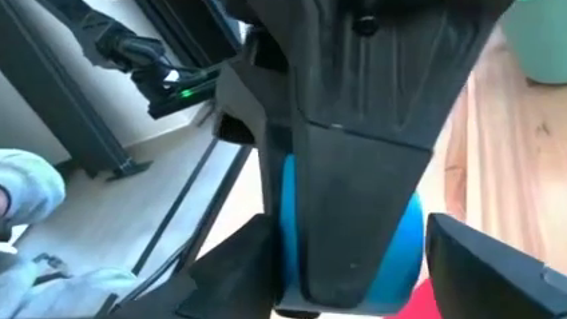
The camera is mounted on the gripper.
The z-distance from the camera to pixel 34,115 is 312.2 cm.
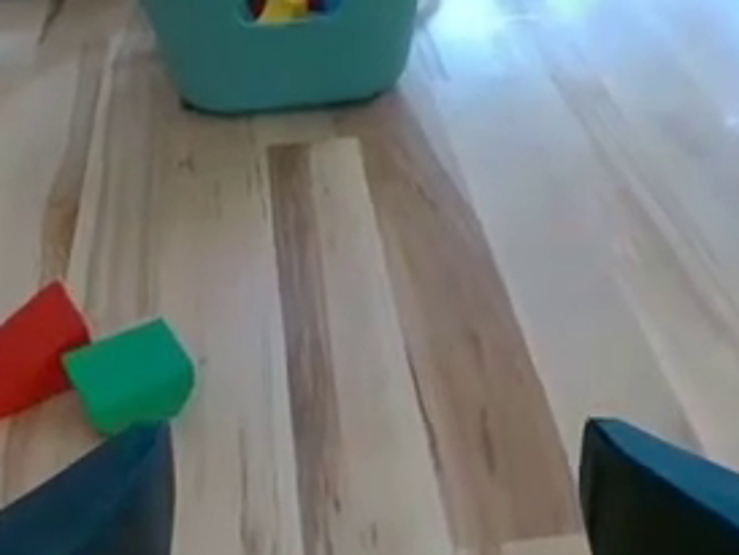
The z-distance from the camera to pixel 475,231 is 38.0 cm.
